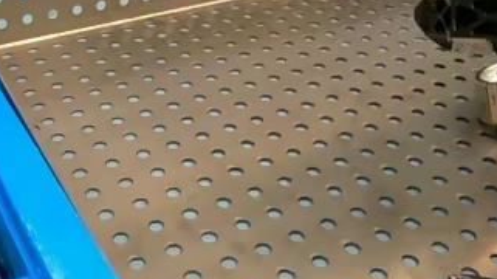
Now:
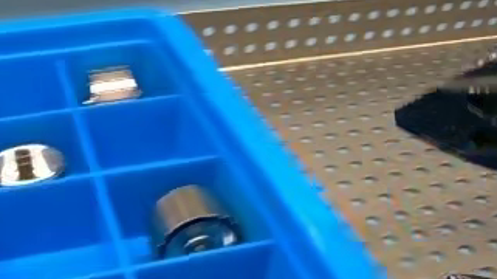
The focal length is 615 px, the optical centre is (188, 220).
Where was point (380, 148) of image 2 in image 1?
[201, 120]
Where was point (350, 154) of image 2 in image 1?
[167, 132]
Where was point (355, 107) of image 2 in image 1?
[176, 74]
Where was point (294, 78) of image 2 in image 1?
[108, 44]
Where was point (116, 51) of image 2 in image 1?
out of view
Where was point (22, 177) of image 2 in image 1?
out of view
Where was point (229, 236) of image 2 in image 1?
out of view
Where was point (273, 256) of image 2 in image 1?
out of view
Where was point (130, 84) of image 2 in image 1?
out of view
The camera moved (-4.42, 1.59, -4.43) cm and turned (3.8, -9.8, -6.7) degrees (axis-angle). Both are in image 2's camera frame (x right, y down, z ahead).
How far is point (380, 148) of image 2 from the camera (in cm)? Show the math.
In image 1: (201, 120)
Lens distortion: small
Corrected for the turn = (201, 120) rotated by (-3.8, 9.8, 6.7) degrees = (316, 168)
Parallax in x = 316 - 380 = -64 px
Pixels from centre = 316 - 188 = 128 px
Depth = (focal length * move right - pixels from centre * move ahead) / parallax = (615 * (-4.42) - 128 * (-4.43)) / (-64) = (-2718.3 - (-567.04)) / (-64) = -2151.26 / (-64) = 33.6 cm
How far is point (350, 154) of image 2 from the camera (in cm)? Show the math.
In image 1: (167, 132)
Lens distortion: small
Corrected for the turn = (167, 132) rotated by (-3.8, 9.8, 6.7) degrees = (280, 177)
Parallax in x = 280 - 350 = -70 px
Pixels from centre = 280 - 188 = 92 px
Depth = (focal length * move right - pixels from centre * move ahead) / parallax = (615 * (-4.42) - 92 * (-4.43)) / (-70) = (-2718.3 - (-407.56)) / (-70) = -2310.74 / (-70) = 33.0 cm
